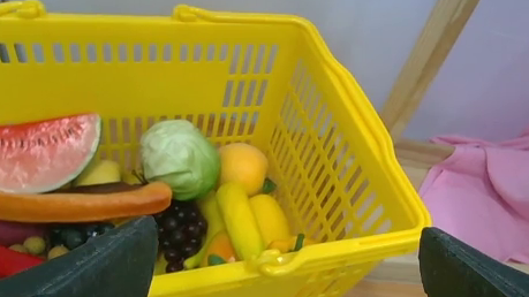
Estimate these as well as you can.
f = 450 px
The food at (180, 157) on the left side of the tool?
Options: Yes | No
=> Yes
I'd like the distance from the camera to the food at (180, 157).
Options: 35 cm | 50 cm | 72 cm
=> 50 cm
